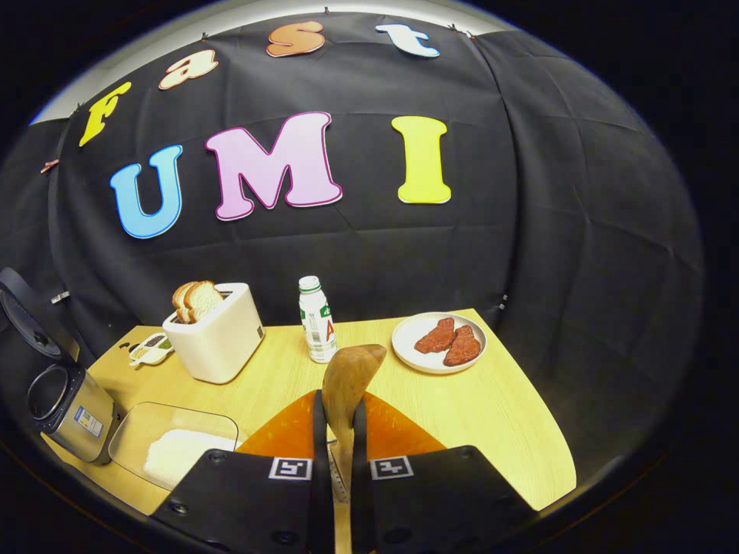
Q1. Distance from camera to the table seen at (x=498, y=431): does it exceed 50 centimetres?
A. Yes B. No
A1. B

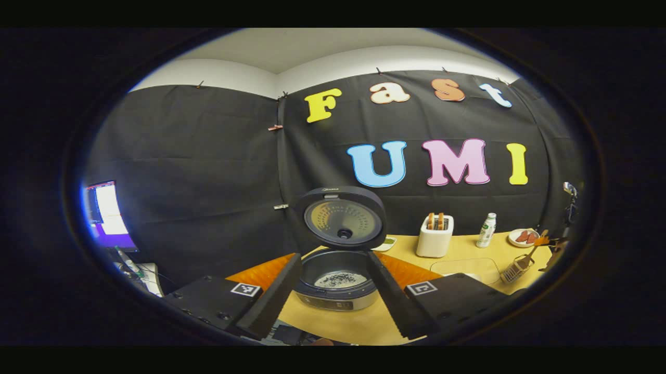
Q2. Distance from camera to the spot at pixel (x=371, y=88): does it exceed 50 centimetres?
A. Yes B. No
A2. A

